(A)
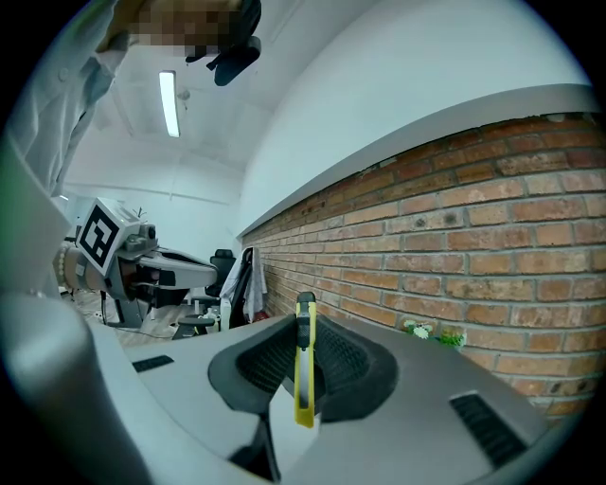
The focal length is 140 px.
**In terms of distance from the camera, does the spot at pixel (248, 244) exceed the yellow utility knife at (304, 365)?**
Yep

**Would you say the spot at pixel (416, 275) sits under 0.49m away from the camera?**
Yep

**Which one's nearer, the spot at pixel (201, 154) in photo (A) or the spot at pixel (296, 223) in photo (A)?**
The spot at pixel (296, 223) in photo (A)

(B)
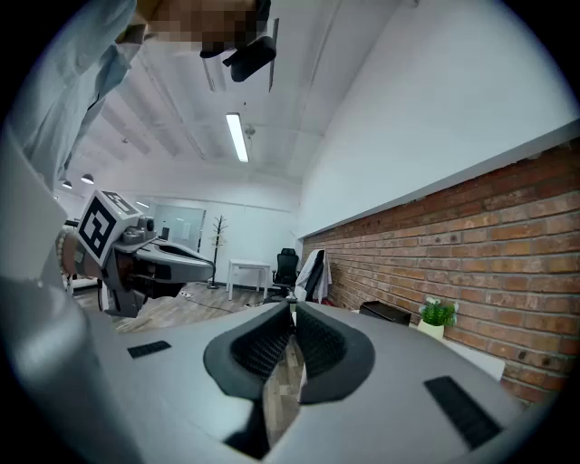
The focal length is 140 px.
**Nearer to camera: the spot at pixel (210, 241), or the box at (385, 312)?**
The box at (385, 312)

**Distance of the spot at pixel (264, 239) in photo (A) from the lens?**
1.54m

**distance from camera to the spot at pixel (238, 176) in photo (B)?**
3.54m

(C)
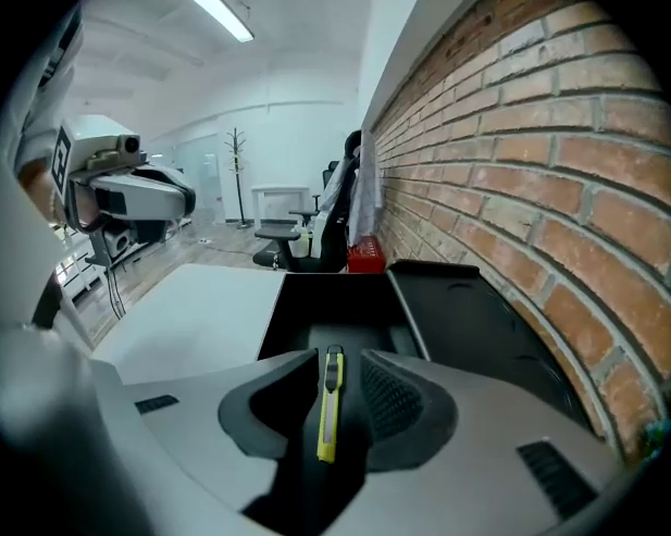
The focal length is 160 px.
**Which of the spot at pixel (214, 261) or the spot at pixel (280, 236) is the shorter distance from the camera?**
The spot at pixel (280, 236)

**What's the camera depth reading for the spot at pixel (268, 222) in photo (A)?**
1.49m

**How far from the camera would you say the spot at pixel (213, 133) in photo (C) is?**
2.14m

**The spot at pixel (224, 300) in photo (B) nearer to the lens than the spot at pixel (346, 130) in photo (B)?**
Nope

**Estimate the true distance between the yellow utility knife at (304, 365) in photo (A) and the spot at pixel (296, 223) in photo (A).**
0.91m

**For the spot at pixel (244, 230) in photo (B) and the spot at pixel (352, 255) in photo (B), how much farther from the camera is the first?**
2.15m

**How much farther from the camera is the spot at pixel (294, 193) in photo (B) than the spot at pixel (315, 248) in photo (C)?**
2.69m

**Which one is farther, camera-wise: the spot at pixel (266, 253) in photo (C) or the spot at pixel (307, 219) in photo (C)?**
The spot at pixel (307, 219) in photo (C)

